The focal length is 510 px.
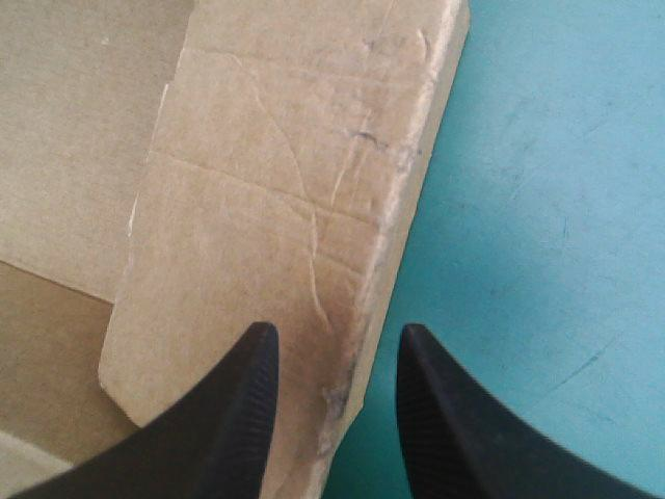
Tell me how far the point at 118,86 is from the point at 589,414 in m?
0.270

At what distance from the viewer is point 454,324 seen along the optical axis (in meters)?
0.235

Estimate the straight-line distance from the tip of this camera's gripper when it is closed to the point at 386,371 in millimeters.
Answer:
131

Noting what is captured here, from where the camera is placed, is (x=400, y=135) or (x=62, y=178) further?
(x=62, y=178)

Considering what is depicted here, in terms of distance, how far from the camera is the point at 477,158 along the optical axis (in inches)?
9.13

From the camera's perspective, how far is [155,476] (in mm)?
62

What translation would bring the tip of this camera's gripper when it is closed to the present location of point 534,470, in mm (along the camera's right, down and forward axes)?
(24, -1, -57)

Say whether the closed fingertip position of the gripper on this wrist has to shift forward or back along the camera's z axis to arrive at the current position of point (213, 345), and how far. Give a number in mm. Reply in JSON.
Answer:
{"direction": "forward", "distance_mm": 43}

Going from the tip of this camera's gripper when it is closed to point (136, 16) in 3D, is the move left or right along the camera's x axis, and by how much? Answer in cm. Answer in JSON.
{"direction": "left", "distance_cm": 10.1}

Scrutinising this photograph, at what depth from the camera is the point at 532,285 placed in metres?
0.226

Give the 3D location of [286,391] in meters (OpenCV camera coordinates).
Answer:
(-0.013, 0.047, 0.147)

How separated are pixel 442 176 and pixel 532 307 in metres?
0.070

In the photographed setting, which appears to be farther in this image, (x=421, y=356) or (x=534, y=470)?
(x=421, y=356)

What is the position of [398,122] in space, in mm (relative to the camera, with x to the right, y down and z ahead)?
(18, -28, 139)

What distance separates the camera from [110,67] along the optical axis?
0.268 m

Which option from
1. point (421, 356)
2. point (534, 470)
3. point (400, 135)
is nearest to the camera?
point (534, 470)

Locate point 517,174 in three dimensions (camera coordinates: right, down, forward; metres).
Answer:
(0.082, -0.023, 0.228)

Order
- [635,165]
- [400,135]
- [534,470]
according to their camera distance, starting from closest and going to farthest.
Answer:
[534,470] → [400,135] → [635,165]

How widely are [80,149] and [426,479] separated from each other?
25.0 centimetres

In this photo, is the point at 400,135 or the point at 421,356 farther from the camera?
the point at 400,135

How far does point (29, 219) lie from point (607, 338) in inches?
11.48

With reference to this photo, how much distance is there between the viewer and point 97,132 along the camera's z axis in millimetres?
270

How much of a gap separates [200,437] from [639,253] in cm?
20.5

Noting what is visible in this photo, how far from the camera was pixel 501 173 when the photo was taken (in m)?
0.229

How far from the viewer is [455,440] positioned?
7.4cm

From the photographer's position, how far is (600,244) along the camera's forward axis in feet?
0.719

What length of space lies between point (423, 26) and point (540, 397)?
16.8 cm
